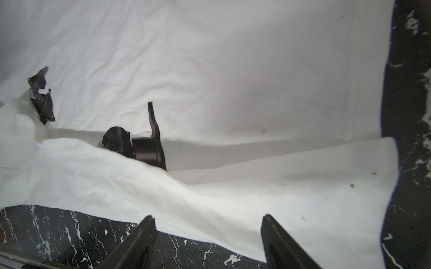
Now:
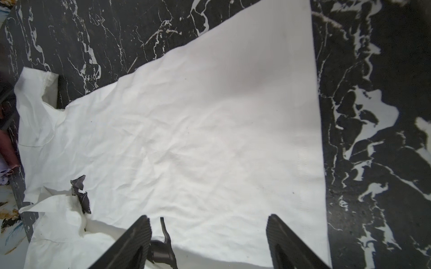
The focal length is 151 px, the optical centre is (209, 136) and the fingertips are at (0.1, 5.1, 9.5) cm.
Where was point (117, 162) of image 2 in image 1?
[92, 33]
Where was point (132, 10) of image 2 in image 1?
out of view
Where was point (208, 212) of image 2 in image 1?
[215, 78]
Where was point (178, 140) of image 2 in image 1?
out of view
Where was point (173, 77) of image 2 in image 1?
out of view
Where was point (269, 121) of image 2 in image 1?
out of view
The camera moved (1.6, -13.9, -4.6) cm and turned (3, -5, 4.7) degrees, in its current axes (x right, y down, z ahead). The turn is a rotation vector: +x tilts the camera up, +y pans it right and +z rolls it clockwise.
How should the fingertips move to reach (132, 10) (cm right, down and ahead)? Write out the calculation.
In image 1: out of view, so can't triangulate
Depth: about 19.9 cm
Right of the camera: about -10.1 cm
Down from the camera: about -15.5 cm
Offset = (right, down, depth) - fingertips = (-10.1, -15.5, 19.9) - (0.1, 5.1, 9.5) = (-10.2, -20.6, 10.4) cm
If I closed now, would that point be between the fingertips? no
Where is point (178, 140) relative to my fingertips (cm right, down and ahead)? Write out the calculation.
In image 1: out of view, so can't triangulate
Depth: about 19.9 cm
Right of the camera = (x - centre x) * depth / focal length = (178 - 209) * 19.9 / 151 = -4.1 cm
Down from the camera = (y - centre y) * depth / focal length = (140 - 136) * 19.9 / 151 = 0.5 cm
Offset = (right, down, depth) - fingertips = (-4.1, 0.5, 19.9) - (0.1, 5.1, 9.5) = (-4.2, -4.6, 10.4) cm
If I closed now, would that point be between the fingertips? no
